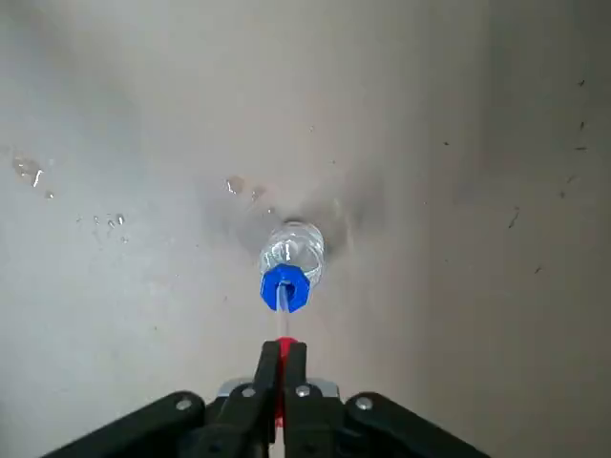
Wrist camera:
For the fingertips to be even with the blue collar at pixel (x=284, y=285), the arm must advance 10.7 cm.
In the left-right direction, the blue collar at pixel (x=284, y=285) is displaced from the claw by 0.8 cm to the left.
Distance from the claw tips to the red-topped dropper at pixel (x=284, y=353) is estimated at 1.9 cm.
